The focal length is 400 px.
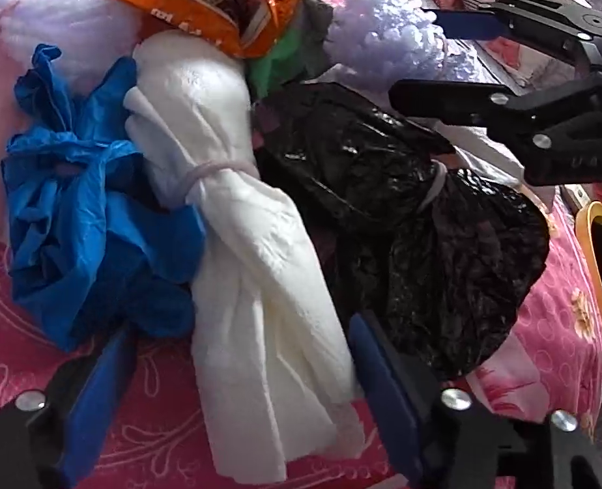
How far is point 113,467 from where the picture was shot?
9.4cm

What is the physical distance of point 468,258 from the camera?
0.481 ft

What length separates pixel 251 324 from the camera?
0.098 metres

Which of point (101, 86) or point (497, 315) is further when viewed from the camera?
point (497, 315)

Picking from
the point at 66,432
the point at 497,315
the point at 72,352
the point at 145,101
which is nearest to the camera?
the point at 66,432

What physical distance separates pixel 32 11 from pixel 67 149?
0.100m

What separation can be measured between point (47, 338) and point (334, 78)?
0.458 feet

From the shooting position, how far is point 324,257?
0.520 feet

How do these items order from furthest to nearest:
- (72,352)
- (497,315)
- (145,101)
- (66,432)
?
(497,315) > (145,101) > (72,352) > (66,432)

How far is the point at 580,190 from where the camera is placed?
2.077ft

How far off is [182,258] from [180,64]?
7.8 cm

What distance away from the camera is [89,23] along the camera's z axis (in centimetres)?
13.5

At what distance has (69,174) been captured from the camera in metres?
0.103

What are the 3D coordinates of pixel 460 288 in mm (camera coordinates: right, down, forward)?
(63, 17, 147)

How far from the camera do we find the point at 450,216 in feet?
0.481

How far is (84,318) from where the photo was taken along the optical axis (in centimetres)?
10.0

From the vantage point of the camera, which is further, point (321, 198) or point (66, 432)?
point (321, 198)

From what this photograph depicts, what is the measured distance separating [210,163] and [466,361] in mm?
123

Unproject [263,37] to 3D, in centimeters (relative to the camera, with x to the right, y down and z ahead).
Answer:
(-1.3, -8.4, 14.7)

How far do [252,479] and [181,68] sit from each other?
0.449 ft

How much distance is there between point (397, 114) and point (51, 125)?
0.432 ft

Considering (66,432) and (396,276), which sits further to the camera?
(396,276)

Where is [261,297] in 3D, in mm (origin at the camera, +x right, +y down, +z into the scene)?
(-10, 14, 102)
